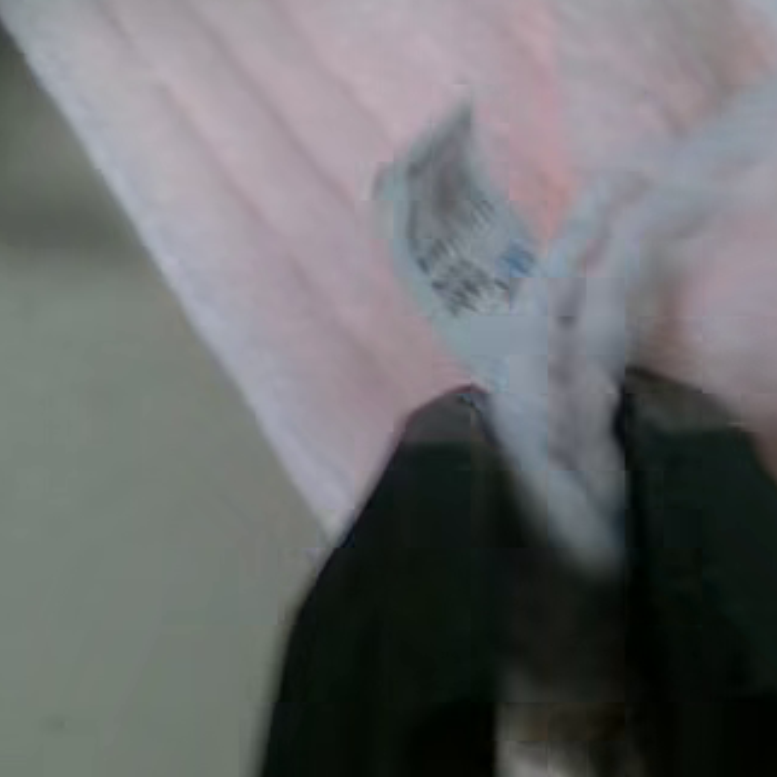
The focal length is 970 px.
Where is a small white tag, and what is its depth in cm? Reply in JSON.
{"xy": [462, 244], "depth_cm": 10.8}
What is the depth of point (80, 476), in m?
0.14
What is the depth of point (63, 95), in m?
0.17
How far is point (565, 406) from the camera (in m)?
0.08
